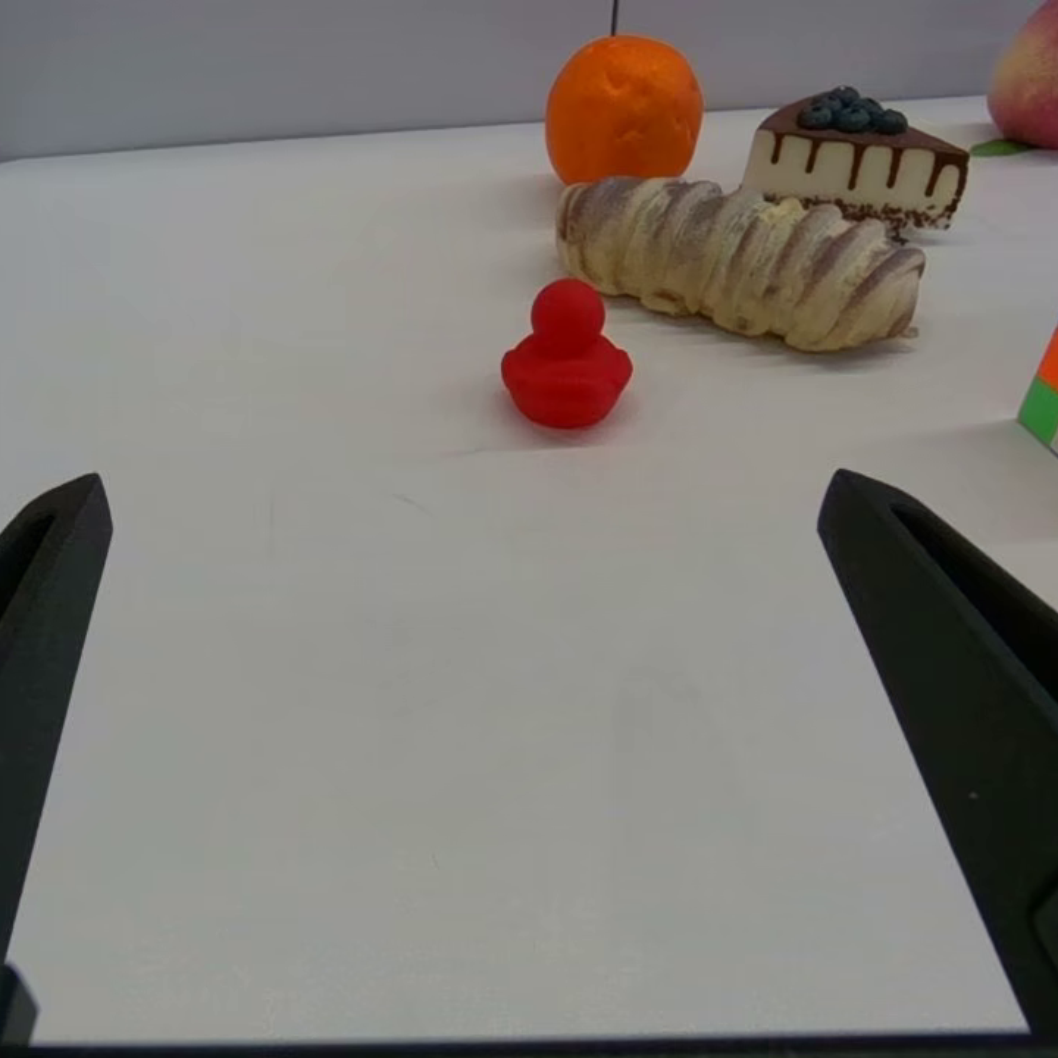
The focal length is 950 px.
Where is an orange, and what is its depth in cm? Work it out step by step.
Location: (623, 115)
Edge pixels: (545, 113), (702, 101)
Span in the image = √((702 − 545)² + (113 − 101)²) = 157 px
Physical span ≈ 7.3 cm
Depth = focal length × physical span / span in the image = 950 × 7.3 / 157 = 44.2 cm
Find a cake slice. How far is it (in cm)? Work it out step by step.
Location: (839, 152)
Edge pixels: (759, 129), (964, 183)
Span in the image = √((964 − 759)² + (183 − 129)²) = 212 px
Physical span ≈ 9.2 cm
Depth = focal length × physical span / span in the image = 950 × 9.2 / 212 = 41.2 cm
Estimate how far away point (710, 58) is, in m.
0.568
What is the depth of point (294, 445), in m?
0.339
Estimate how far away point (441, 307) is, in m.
0.412
